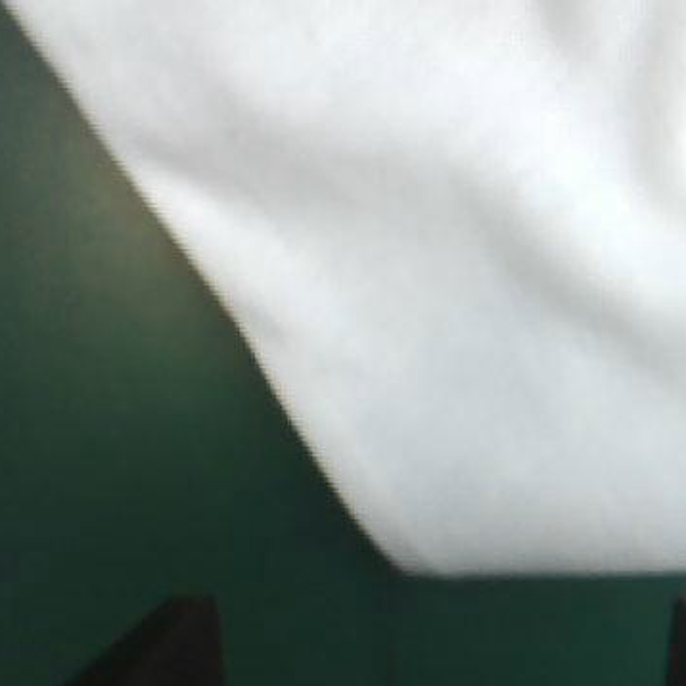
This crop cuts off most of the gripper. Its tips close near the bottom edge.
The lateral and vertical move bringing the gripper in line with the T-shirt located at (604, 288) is 0.9 inches right and 1.6 inches up.
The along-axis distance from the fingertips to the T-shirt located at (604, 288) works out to 1.3 inches.
